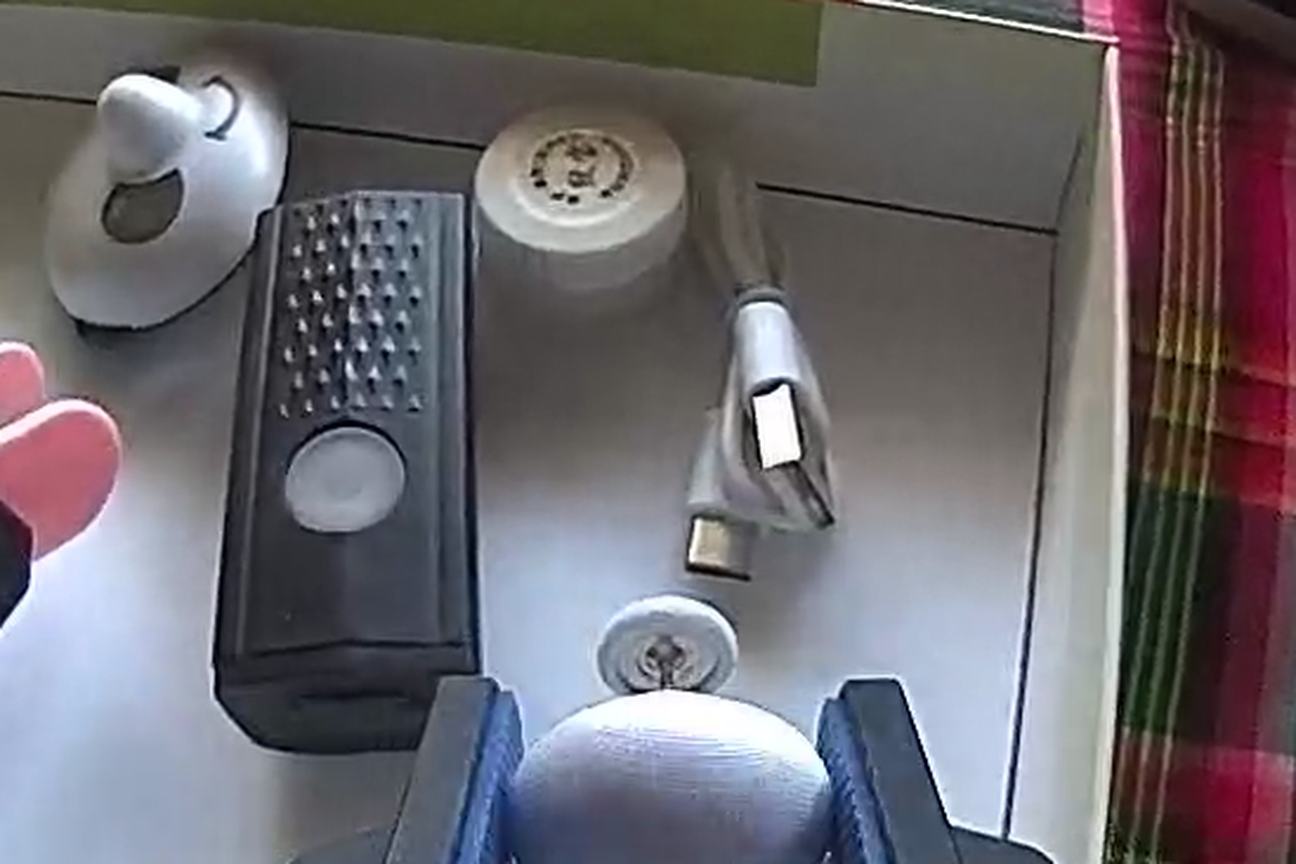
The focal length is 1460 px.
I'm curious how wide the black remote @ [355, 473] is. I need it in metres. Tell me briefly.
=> The estimated width of the black remote @ [355, 473] is 0.026 m.
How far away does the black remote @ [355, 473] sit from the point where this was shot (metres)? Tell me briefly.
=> The z-distance from the camera to the black remote @ [355, 473] is 0.148 m.
